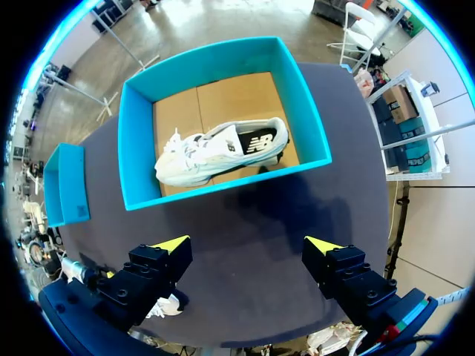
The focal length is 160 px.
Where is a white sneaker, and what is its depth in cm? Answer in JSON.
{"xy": [234, 144], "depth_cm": 25.2}
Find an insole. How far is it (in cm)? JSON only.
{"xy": [254, 141], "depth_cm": 31.7}
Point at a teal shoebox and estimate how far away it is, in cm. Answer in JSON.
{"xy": [202, 66], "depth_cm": 28.4}
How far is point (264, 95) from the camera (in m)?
0.359
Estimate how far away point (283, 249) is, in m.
0.363
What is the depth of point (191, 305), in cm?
36.1
